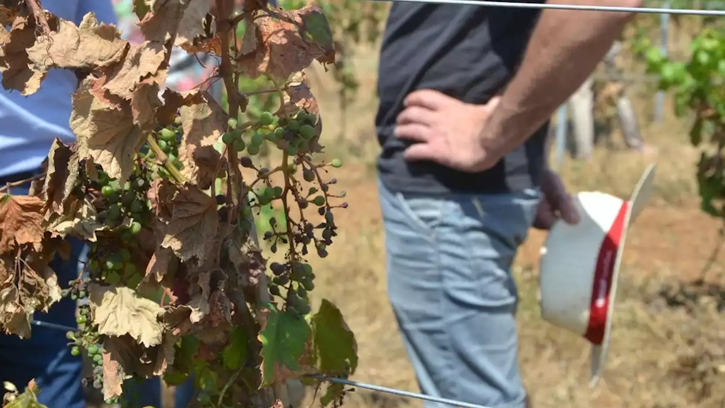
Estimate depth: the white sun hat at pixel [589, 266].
177.1 cm.

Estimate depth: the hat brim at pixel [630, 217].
179.6 cm.

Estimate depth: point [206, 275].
126.3 cm.

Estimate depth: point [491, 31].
165.0 cm.

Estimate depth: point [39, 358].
173.3 cm.

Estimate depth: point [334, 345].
140.7 cm.

